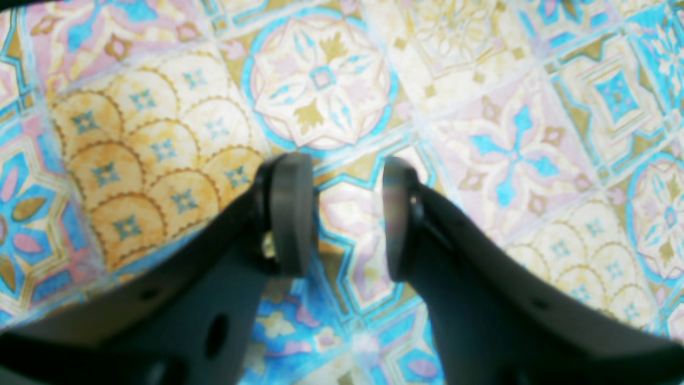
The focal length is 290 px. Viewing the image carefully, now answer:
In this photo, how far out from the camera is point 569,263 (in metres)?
0.17

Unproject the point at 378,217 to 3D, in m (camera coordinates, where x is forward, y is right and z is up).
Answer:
(0.158, 0.020, -0.013)

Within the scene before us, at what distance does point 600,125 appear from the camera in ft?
0.60

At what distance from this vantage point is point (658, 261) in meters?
0.18

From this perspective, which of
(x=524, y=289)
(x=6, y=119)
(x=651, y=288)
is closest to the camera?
(x=524, y=289)

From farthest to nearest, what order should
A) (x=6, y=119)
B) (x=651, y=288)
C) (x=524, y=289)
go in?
(x=651, y=288) > (x=6, y=119) > (x=524, y=289)

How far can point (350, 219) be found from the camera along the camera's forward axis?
0.15m

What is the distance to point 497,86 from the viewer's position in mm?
176

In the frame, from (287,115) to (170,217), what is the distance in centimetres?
7.7

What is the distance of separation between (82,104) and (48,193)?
0.149ft

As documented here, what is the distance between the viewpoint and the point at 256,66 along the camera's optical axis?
15.5 centimetres

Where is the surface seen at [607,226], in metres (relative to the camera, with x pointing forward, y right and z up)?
(0.178, 0.164, -0.021)

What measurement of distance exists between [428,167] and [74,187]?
0.18m

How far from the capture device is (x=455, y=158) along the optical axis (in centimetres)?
16.7

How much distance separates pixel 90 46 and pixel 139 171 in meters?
0.07

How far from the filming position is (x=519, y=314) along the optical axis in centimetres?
5.2

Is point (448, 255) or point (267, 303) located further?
point (267, 303)

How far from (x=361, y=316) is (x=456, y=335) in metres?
0.09

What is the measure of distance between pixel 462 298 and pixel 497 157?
12.8cm

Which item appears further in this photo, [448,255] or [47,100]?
[47,100]

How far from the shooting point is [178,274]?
0.06 meters

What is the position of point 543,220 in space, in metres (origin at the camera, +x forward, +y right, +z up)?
(0.172, 0.119, -0.016)

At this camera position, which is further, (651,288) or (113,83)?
(651,288)
